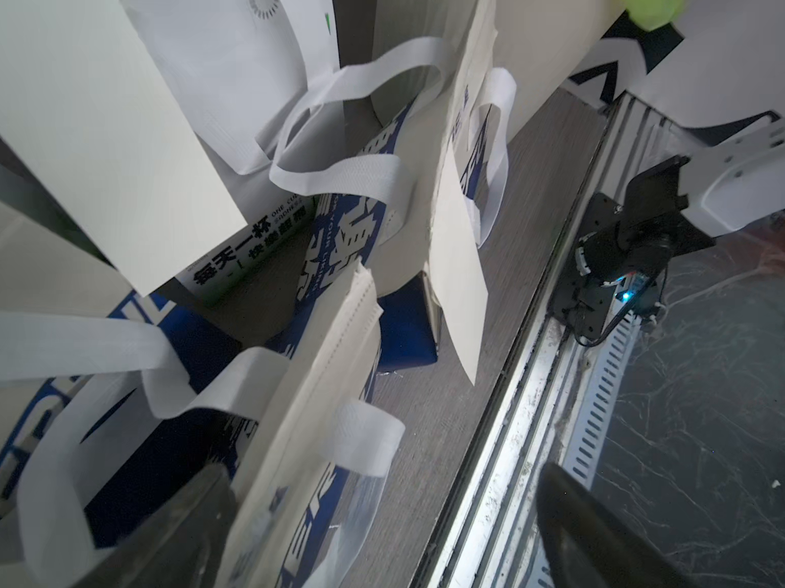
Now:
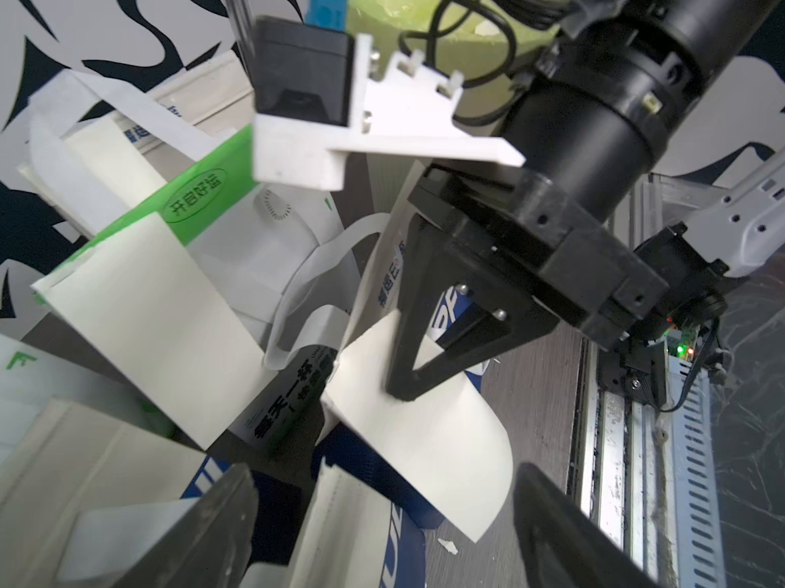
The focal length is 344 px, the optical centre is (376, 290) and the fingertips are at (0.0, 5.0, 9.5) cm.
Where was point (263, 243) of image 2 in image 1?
[238, 44]
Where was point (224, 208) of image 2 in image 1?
out of view
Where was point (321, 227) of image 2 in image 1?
[314, 54]
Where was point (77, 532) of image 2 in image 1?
out of view
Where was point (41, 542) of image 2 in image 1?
out of view
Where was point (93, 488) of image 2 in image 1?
out of view
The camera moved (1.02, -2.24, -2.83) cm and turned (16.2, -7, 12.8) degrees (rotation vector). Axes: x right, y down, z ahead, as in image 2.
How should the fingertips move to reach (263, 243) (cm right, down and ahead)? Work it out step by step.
Match in image 1: (238, 44)
Lens distortion: small, but non-square pixels can throw off triangulation
Estimated depth ≈ 27.1 cm
Right of the camera ≈ -8.9 cm
Down from the camera ≈ -3.5 cm
Offset = (right, down, depth) - fingertips = (-8.9, -3.5, 27.1) - (0.0, 5.0, 9.5) = (-8.9, -8.5, 17.6) cm
Between the fingers? no
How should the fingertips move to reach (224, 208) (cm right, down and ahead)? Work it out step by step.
Match in image 1: out of view, so can't triangulate
Estimated depth ≈ 24.7 cm
Right of the camera ≈ -10.9 cm
Down from the camera ≈ -5.6 cm
Offset = (right, down, depth) - fingertips = (-10.9, -5.6, 24.7) - (0.0, 5.0, 9.5) = (-10.9, -10.6, 15.2) cm
Between the fingers? no
